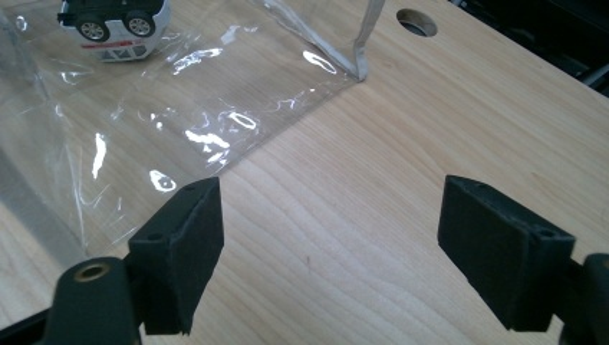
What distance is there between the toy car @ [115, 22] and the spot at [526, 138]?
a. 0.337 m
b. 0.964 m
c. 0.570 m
a
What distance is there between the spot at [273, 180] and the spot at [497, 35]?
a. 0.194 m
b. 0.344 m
b
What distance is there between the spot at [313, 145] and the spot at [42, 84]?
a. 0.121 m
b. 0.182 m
b
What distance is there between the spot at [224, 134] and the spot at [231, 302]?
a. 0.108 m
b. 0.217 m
a
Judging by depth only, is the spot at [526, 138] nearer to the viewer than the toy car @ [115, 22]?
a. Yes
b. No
b
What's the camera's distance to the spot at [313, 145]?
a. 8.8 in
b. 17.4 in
a
